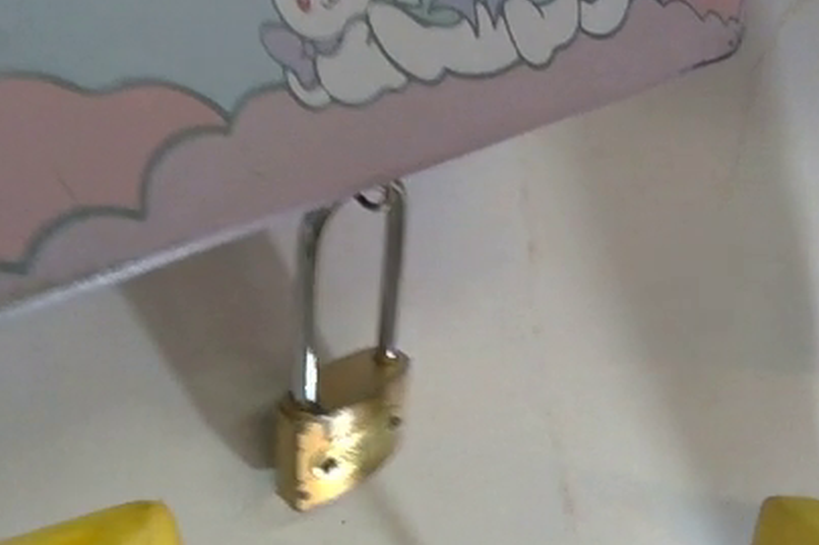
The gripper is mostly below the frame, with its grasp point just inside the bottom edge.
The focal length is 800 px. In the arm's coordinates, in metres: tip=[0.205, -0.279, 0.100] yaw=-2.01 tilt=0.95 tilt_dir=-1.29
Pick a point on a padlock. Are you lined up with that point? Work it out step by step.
Padlock: at (340, 450)
Where the gripper would land if lowered vertically: (155, 456)
Error right in the picture ≈ 0.030 m
Error up in the picture ≈ 0.000 m
Picture right, in the arm's axes = (cos(yaw), sin(yaw)) = (cos(-2.01), sin(-2.01)) = (-0.425, -0.905)
Picture up, in the arm's axes = (-sin(yaw), cos(yaw)) = (0.905, -0.425)
Move = error right · picture right + error up · picture up = 0.030 · (-0.425, -0.905) + 0.000 · (0.905, -0.425) = (-0.013, -0.027) m
Goal = tip + move = (0.205, -0.279) + (-0.013, -0.027) = (0.192, -0.306) m
Length of the move = √((-0.013)² + (-0.027)²) = 0.030 m
Lined up (within 0.02 m)? 0.030 ≥ 0.02, so no
